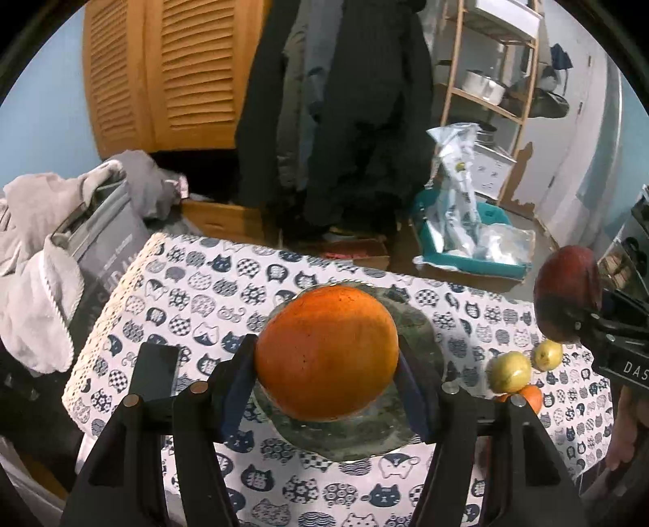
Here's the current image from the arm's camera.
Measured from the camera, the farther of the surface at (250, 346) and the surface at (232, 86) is the surface at (232, 86).
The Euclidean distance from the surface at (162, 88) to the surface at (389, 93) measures 63.0 cm.
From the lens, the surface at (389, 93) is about 40.6 cm away.
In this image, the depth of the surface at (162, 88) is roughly 45.6 cm.
